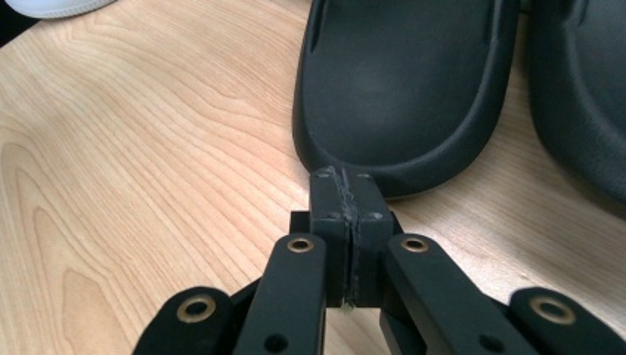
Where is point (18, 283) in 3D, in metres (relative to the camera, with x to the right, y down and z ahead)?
(-0.154, 0.056, 0.168)

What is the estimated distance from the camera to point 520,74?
15.4 cm

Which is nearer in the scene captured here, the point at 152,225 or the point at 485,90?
the point at 485,90

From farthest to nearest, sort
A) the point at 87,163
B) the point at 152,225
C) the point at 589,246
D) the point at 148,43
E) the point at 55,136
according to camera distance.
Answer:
the point at 148,43, the point at 55,136, the point at 87,163, the point at 152,225, the point at 589,246

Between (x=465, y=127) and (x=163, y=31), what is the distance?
254mm

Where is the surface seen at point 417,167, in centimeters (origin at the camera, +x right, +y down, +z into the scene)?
(3.4, -0.3, 10.6)

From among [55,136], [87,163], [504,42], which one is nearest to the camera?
[504,42]

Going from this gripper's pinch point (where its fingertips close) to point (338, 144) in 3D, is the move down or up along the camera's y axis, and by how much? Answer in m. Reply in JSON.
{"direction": "up", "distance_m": 0.019}

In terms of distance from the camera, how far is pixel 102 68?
0.261m

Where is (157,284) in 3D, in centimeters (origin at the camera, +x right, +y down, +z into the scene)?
(-7.1, 4.9, 14.6)

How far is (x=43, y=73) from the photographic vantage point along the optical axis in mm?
283

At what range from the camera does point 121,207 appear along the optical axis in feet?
0.578

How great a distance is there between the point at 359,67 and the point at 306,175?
5.7 centimetres

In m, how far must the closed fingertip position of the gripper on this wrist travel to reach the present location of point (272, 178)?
0.056

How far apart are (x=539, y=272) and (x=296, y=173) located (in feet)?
0.345

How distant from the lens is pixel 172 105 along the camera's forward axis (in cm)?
21.1

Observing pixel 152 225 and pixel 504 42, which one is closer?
pixel 504 42

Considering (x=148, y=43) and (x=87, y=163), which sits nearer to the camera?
(x=87, y=163)

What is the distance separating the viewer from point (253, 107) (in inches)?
7.51

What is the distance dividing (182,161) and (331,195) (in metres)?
0.123

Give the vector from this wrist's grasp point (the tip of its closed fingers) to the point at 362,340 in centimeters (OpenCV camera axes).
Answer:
(0.9, 5.2, 0.2)

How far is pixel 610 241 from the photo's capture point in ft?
0.362

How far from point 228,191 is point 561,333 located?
0.141 m

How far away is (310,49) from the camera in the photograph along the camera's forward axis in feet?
0.525

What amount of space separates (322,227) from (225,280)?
80 mm

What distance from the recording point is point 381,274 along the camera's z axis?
0.257 ft

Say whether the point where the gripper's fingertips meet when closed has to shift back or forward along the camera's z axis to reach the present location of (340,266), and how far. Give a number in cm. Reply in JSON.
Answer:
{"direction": "back", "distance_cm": 3.2}
